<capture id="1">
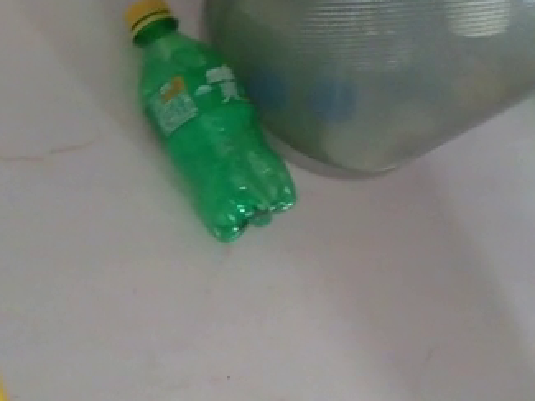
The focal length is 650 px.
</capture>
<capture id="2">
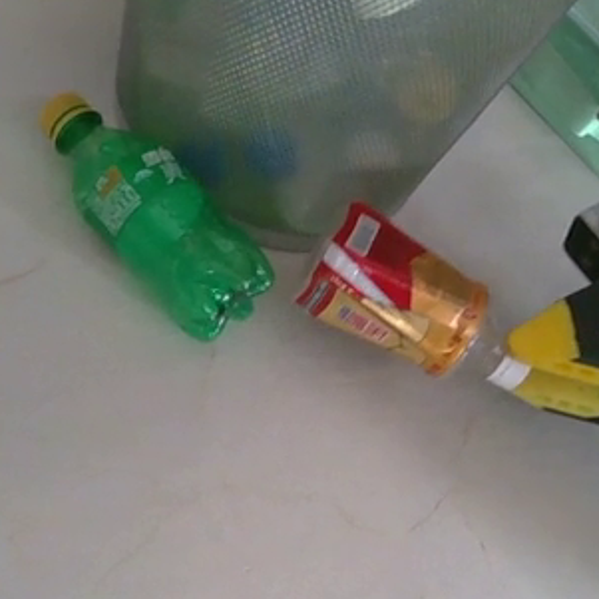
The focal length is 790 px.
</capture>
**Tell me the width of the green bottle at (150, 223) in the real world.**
Around 2.2 in.

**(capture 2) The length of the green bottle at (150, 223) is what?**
Around 6.5 in.

